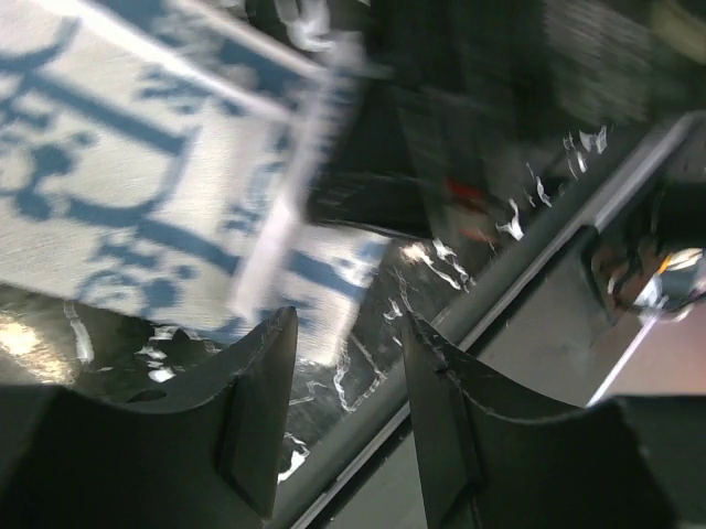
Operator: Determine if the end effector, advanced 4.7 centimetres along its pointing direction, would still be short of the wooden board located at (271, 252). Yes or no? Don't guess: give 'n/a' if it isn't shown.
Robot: n/a
